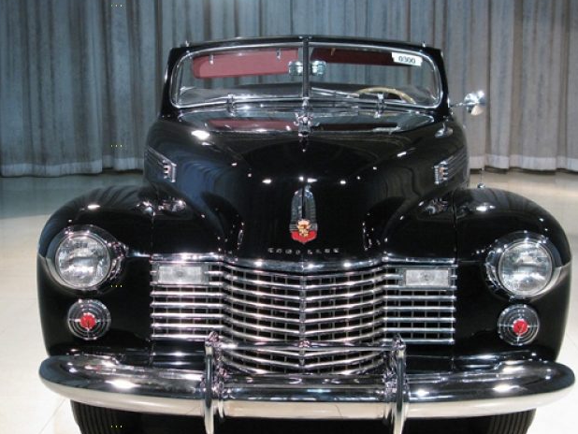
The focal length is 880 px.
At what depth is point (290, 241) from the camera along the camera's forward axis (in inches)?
104

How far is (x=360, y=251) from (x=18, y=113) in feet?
24.8

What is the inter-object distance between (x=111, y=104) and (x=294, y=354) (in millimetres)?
7396

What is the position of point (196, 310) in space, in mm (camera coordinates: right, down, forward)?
(-283, 286, 2704)

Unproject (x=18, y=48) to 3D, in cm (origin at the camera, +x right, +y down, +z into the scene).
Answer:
(-285, -177, 934)

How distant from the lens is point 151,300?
2.72 metres

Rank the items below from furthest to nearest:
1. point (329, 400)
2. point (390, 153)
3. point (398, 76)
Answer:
point (398, 76) → point (390, 153) → point (329, 400)

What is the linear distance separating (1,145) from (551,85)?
5.98 meters

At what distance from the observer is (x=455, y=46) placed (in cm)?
963

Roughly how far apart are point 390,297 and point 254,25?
722 centimetres

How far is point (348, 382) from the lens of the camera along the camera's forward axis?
2460 millimetres

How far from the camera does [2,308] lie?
4650 millimetres

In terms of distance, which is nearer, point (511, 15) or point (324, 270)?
point (324, 270)

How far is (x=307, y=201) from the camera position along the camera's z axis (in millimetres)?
2689

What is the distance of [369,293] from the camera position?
8.65 ft

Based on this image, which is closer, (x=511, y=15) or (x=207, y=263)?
(x=207, y=263)

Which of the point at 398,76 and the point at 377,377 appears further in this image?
the point at 398,76

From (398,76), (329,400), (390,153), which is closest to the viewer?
(329,400)

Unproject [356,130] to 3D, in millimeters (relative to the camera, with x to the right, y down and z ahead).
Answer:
(244, -310, 3170)

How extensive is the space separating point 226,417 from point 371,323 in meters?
0.52

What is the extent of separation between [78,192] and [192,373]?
6.15 metres

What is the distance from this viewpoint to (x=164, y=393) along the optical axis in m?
2.47

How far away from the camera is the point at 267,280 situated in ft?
8.60
